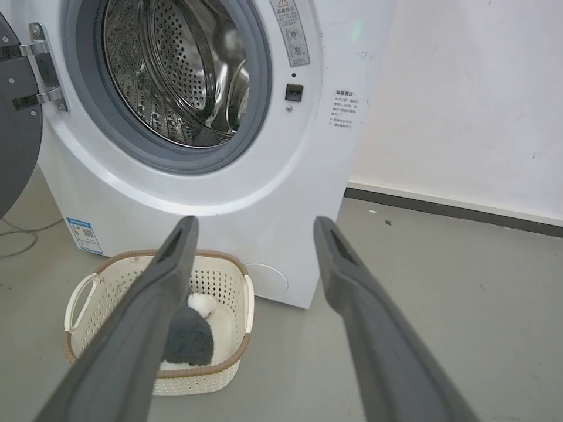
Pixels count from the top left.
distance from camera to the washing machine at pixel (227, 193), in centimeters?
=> 51.3 cm
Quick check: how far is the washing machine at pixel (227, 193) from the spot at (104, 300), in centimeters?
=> 32.0 cm
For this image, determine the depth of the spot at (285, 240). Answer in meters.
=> 0.532 m
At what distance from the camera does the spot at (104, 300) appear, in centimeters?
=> 51.9 cm
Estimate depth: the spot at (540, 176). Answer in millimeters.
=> 901 mm
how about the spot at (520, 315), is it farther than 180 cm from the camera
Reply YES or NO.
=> NO
